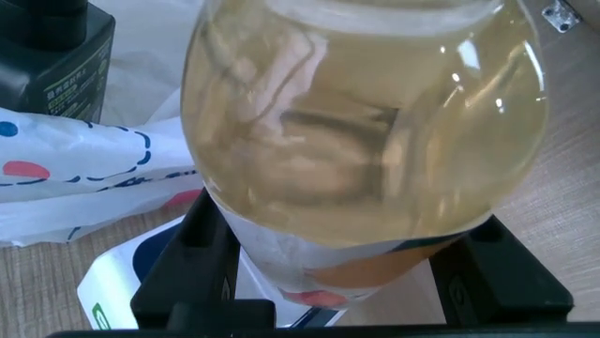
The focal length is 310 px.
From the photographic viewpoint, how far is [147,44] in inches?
9.61

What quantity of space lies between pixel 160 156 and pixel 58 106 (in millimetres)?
46

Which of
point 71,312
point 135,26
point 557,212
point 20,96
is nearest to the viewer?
point 20,96

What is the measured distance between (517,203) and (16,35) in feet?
1.35

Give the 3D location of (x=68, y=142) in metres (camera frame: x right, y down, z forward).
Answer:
(-0.083, -0.009, 0.110)

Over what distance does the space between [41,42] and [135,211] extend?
0.09 metres

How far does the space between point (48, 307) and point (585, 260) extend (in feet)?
1.38

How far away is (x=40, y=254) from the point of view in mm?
146

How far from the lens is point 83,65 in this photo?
0.14m

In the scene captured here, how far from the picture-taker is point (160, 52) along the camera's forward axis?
24.9 cm

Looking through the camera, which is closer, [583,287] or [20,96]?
[20,96]

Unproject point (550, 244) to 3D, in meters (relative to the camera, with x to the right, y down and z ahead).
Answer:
(0.259, 0.079, 0.310)

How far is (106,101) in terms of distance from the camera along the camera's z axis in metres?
0.20

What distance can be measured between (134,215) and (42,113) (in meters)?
0.07

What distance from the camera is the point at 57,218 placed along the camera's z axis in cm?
13.8

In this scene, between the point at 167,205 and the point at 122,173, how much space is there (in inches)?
2.35

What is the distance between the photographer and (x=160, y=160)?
138mm

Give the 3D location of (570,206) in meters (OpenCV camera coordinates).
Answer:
(0.267, 0.037, 0.296)

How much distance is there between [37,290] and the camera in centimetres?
13.9

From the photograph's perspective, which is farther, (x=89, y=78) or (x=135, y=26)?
(x=135, y=26)

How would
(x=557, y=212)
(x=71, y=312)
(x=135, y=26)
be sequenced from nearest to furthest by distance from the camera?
(x=71, y=312)
(x=135, y=26)
(x=557, y=212)

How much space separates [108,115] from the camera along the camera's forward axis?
0.646 feet

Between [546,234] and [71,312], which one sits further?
[546,234]
